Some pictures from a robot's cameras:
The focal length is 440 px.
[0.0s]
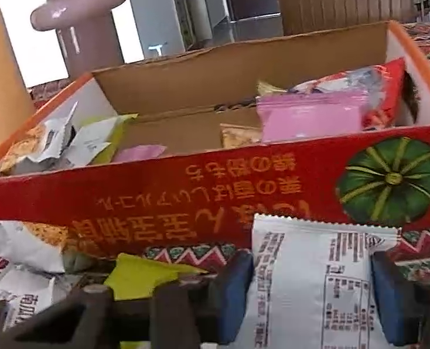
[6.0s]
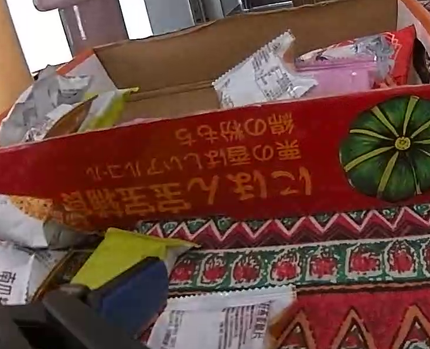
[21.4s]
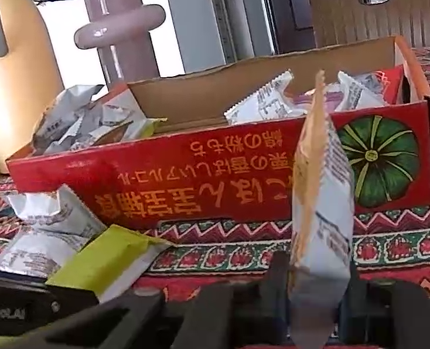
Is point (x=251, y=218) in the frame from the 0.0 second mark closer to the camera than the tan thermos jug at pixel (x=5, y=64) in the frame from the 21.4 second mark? Yes.
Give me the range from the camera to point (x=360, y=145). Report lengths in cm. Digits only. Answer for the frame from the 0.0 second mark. 20
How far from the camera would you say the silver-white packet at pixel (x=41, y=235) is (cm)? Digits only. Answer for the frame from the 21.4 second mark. 28
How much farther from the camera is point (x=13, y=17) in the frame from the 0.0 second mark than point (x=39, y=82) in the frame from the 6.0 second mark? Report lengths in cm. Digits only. 262
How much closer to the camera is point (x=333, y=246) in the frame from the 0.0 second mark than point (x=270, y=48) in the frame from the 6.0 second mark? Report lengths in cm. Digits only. 12
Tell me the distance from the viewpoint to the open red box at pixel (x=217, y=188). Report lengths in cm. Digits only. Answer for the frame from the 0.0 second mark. 23
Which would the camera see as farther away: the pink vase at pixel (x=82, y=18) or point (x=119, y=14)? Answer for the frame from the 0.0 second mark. point (x=119, y=14)
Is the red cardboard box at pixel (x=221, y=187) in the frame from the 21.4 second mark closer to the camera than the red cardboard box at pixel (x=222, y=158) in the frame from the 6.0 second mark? No.
